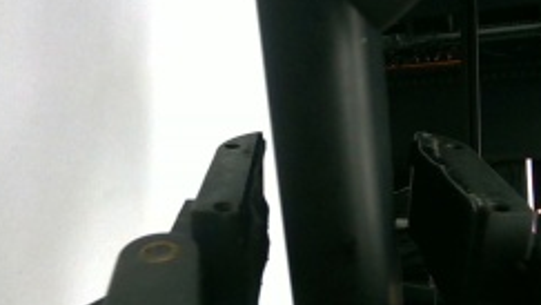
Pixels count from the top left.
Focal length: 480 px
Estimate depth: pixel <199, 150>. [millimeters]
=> 247 millimeters.
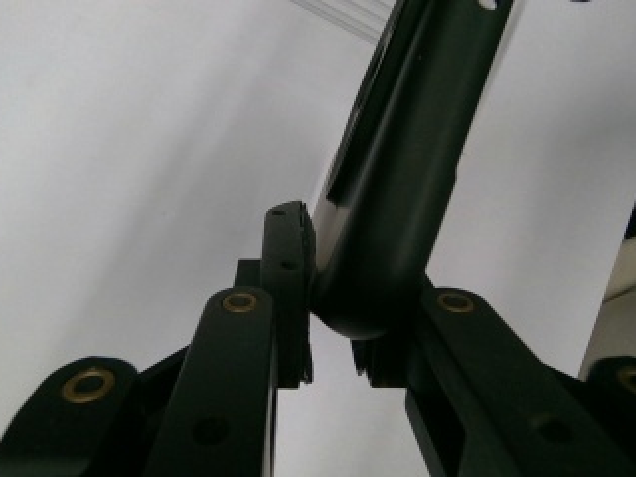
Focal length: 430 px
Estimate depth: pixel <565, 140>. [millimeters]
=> 294 millimeters.
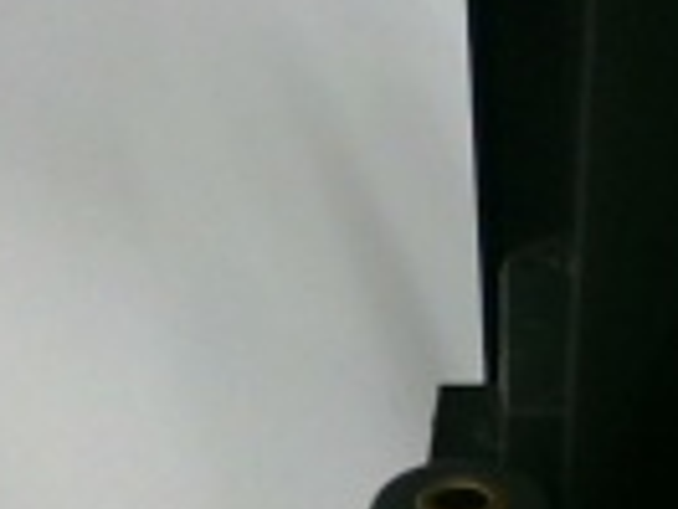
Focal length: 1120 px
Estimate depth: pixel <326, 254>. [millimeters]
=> 273 millimeters.
